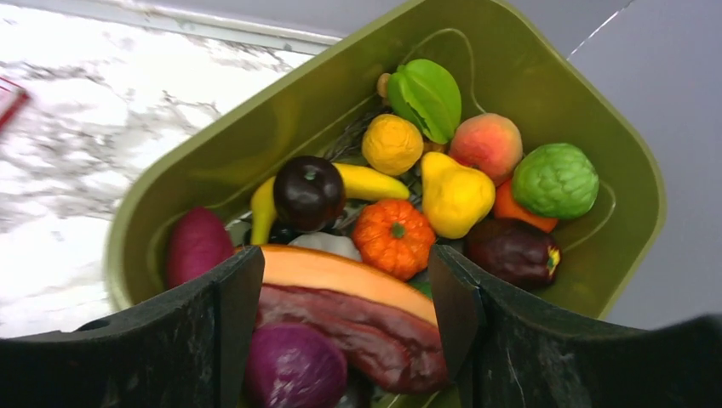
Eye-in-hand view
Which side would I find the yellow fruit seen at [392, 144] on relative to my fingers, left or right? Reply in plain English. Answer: Right!
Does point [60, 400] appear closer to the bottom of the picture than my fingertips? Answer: Yes.
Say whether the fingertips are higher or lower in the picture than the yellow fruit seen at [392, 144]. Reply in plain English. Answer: The fingertips are lower in the picture.
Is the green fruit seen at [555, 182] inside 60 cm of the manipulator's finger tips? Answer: Yes.
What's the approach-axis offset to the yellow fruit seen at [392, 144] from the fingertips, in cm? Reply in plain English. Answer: 18.4 cm more.
